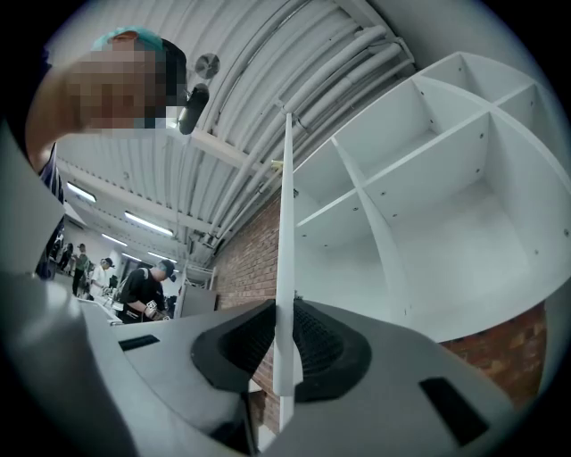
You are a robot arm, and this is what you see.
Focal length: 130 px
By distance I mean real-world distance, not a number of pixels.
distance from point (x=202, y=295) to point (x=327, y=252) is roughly 213 cm
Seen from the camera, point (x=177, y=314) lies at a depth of 150 cm.
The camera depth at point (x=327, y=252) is 58 cm.
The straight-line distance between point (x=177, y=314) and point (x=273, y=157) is 251 cm.
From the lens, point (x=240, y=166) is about 145 cm away.
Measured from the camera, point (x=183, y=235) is 313 cm away.
